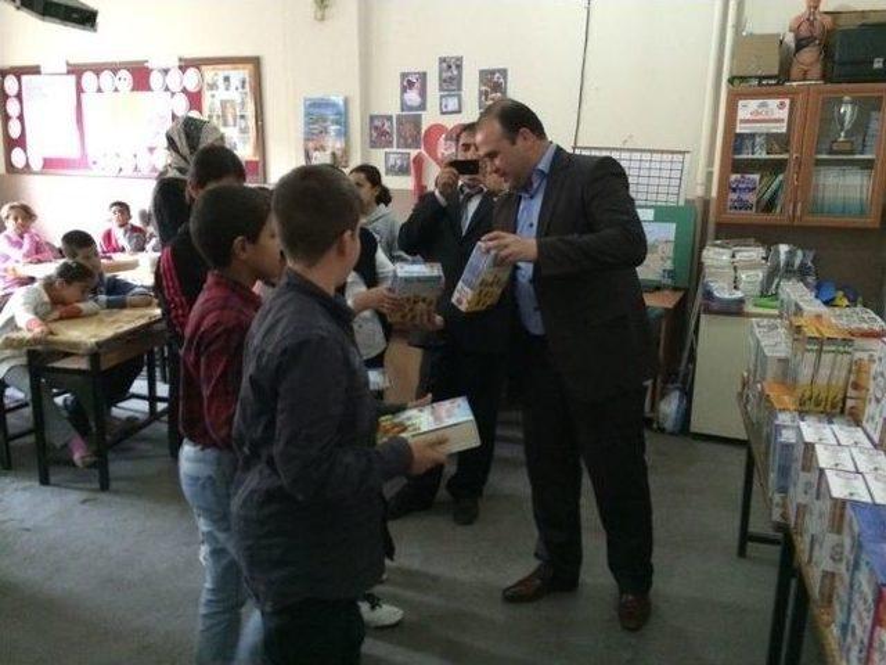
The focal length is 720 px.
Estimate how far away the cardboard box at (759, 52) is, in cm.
371.9
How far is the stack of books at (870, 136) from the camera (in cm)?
364.8
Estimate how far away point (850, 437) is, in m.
1.599
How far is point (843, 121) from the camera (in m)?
3.688
